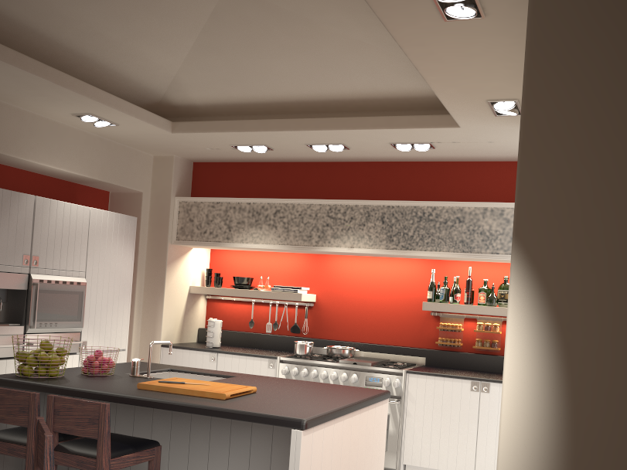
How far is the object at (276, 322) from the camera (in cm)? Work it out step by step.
Endpoints: (276, 302), (275, 331)
True span: about 31.7 cm
Span in the image = sqrt((276 - 275)^2 + (331 - 302)^2) = 29 px
Focal length: about 690 px
Distance = focal length * true span / span in the image = 690 * 31.7 / 29 = 754.2 cm
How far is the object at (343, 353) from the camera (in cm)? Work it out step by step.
Endpoints: (326, 351), (356, 351)
True span: about 30.9 cm
Span in the image = 356 - 326 = 30 px
Distance = focal length * true span / span in the image = 690 * 30.9 / 30 = 710.7 cm
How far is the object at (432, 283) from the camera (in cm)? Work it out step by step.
Endpoints: (434, 268), (429, 302)
True span: about 33.4 cm
Span in the image = sqrt((434 - 429)^2 + (302 - 268)^2) = 34 px
Distance = focal length * true span / span in the image = 690 * 33.4 / 34 = 677.8 cm
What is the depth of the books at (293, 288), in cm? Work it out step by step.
Endpoints: (272, 287), (309, 287)
True span: about 40.0 cm
Span in the image = 309 - 272 = 37 px
Distance = focal length * true span / span in the image = 690 * 40.0 / 37 = 745.9 cm
